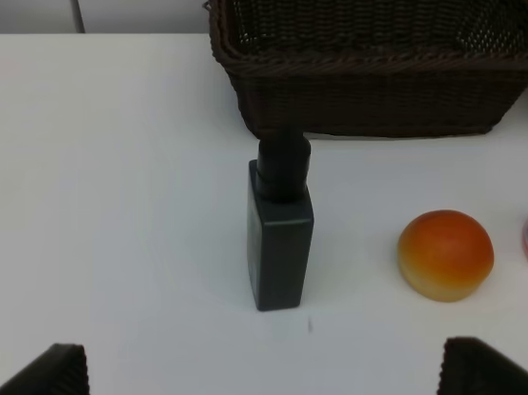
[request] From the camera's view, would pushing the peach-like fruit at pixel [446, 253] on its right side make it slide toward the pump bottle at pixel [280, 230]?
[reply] yes
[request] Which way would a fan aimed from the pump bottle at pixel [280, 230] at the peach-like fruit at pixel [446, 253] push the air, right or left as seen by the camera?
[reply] right
